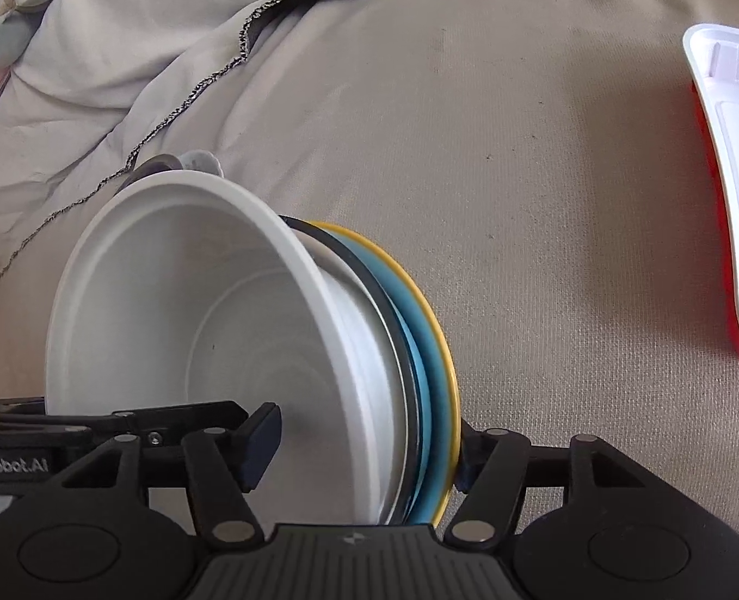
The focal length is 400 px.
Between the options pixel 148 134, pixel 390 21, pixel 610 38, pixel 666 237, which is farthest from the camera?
pixel 148 134

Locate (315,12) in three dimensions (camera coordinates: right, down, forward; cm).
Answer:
(-5.1, -29.1, 33.1)

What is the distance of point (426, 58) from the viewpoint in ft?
0.79

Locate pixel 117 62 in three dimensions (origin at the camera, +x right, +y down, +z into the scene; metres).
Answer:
(-0.363, -0.355, 0.435)

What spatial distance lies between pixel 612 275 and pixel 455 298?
72 mm

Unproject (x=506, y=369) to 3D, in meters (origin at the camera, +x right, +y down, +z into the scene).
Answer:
(0.058, 0.029, 0.162)

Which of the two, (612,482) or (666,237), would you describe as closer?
(612,482)

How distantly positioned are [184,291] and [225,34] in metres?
0.44

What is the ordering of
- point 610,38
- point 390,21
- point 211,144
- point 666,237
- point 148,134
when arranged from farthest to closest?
point 148,134
point 211,144
point 390,21
point 610,38
point 666,237

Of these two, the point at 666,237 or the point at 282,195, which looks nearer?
the point at 666,237

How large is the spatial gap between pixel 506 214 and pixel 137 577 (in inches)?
7.45

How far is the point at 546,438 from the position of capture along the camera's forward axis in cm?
14.6

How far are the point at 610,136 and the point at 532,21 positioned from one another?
0.11 m

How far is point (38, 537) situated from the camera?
0.04 metres

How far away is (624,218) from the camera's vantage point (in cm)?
15.2

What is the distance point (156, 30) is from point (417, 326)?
0.58 meters

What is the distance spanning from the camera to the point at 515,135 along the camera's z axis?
19.1 cm

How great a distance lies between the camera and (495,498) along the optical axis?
64 millimetres

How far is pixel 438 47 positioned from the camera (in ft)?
0.79

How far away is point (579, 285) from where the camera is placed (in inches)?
6.15

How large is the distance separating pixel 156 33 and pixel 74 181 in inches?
14.55

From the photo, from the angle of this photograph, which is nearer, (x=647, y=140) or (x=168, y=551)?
(x=168, y=551)

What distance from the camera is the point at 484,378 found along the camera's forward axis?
0.545 feet
